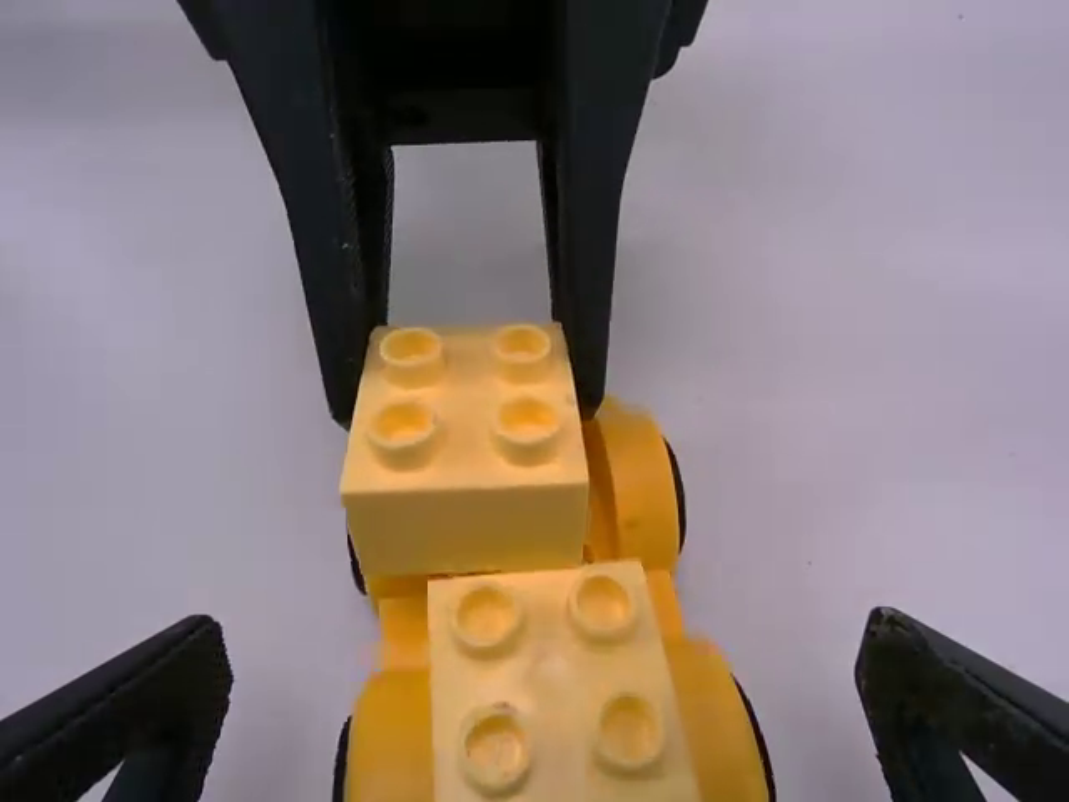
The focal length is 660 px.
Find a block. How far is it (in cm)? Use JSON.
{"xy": [465, 480], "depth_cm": 8.6}
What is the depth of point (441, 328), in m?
0.106
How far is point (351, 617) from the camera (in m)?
0.130
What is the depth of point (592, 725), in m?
0.081
